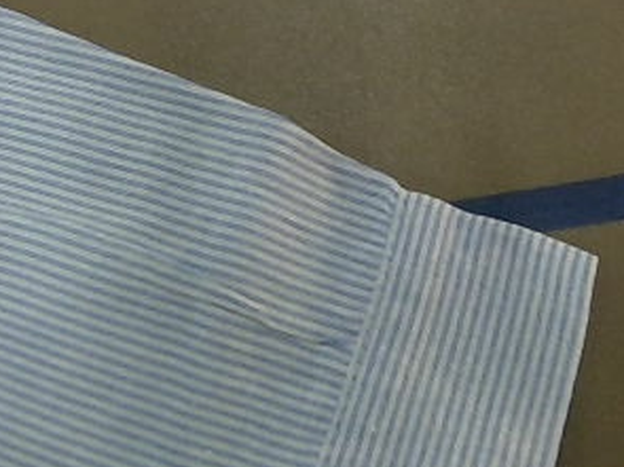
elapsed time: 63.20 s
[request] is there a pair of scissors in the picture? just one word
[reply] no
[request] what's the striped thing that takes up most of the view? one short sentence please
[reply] it looks like part of a shirt, probably a sleeve.
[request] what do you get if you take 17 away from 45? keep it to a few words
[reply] 28
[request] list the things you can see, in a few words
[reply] striped garment, blue strip, brownish surface
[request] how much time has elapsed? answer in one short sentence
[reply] the elapsed time is 63.20 s.
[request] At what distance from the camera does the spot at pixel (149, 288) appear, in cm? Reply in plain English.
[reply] It's roughly 21.3 centimeters from the lens.
